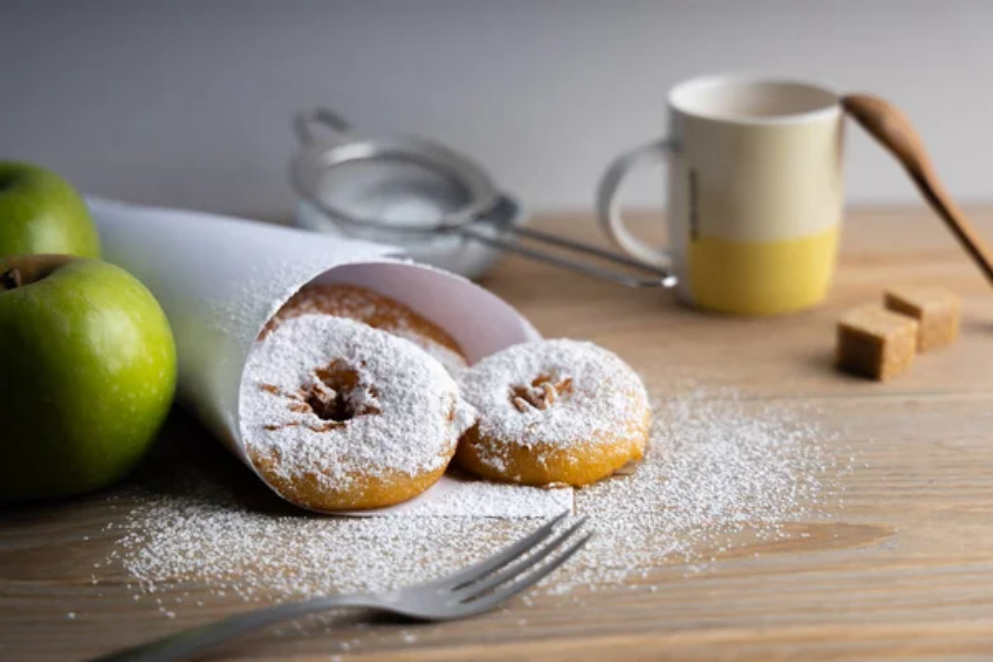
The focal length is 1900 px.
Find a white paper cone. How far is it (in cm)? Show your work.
Location: (260, 278)
Endpoints: (88, 202), (568, 490)
Apparent size = √((568 − 88)² + (490 − 202)²) = 560 px
Real size ≈ 21.8 cm
Depth = focal length × real size / apparent size = 1900 × 21.8 / 560 = 74.0 cm
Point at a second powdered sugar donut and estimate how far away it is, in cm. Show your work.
Location: (553, 414)
Endpoints: (465, 434), (649, 407)
Apparent size = √((649 − 465)² + (434 − 407)²) = 186 px
Real size ≈ 6.8 cm
Depth = focal length × real size / apparent size = 1900 × 6.8 / 186 = 69.5 cm
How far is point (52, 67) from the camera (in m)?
0.926
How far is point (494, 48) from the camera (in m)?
0.938
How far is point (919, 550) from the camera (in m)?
0.648
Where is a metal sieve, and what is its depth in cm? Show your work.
Location: (426, 201)
Endpoints: (297, 154), (674, 283)
Apparent size = √((674 − 297)² + (283 − 154)²) = 398 px
Real size ≈ 18.7 cm
Depth = focal length × real size / apparent size = 1900 × 18.7 / 398 = 89.3 cm
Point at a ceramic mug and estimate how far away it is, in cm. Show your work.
Location: (743, 194)
Endpoints: (729, 311), (758, 80)
Apparent size = √((758 − 729)² + (311 − 80)²) = 233 px
Real size ≈ 10.1 cm
Depth = focal length × real size / apparent size = 1900 × 10.1 / 233 = 82.4 cm
